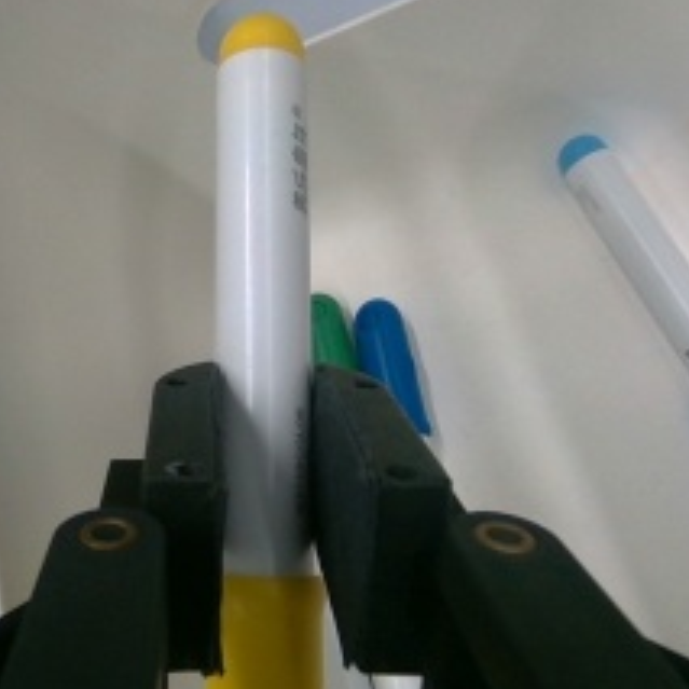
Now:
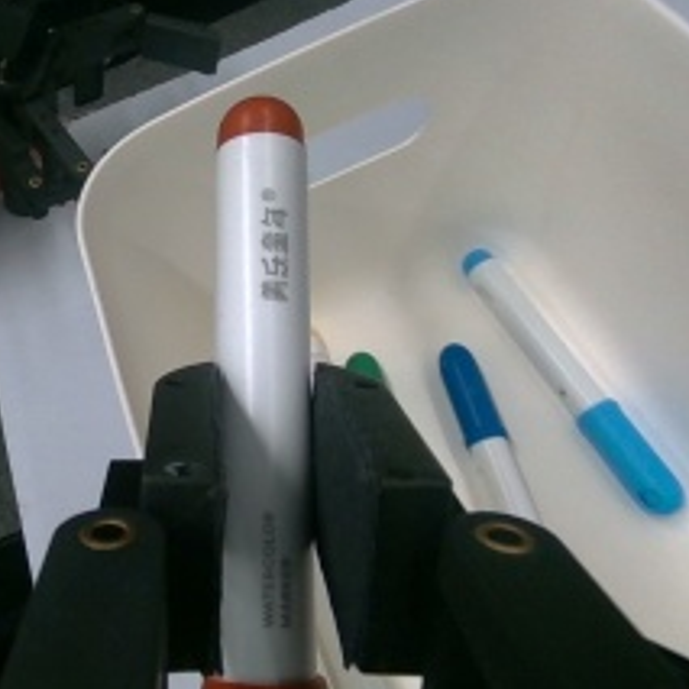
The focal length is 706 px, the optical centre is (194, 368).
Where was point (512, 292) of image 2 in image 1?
[630, 201]
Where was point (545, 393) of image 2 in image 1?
[662, 351]
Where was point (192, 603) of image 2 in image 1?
on the gripper
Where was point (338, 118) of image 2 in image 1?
out of view
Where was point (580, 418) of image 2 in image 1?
out of view
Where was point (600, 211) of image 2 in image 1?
out of view
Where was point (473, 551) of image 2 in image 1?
on the gripper
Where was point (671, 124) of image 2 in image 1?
out of view
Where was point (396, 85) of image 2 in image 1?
out of view
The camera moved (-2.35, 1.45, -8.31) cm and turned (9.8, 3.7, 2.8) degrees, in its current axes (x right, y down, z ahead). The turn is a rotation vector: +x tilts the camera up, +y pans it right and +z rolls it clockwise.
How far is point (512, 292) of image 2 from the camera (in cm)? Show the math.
In image 1: (630, 201)
Lens distortion: small
Without the rotation = (630, 201) rotated by (-9.8, -3.7, -2.8) degrees = (554, 310)
Shift in x = 554 - 512 = 42 px
Pixels from centre = 554 - 194 = 360 px
Depth = (focal length * move right - pixels from centre * move ahead) / shift = (706 * (-2.35) - 360 * (-8.31)) / 42 = (-1659.1 - (-2991.6)) / 42 = 1332.5 / 42 = 31.7 cm
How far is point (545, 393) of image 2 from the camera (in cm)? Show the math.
In image 1: (662, 351)
Lens distortion: small
Without the rotation = (662, 351) rotated by (-9.8, -3.7, -2.8) degrees = (604, 450)
Shift in x = 604 - 545 = 59 px
Pixels from centre = 604 - 194 = 410 px
Depth = (focal length * move right - pixels from centre * move ahead) / shift = (706 * (-2.35) - 410 * (-8.31)) / 59 = (-1659.1 - (-3407.1)) / 59 = 1748 / 59 = 29.6 cm
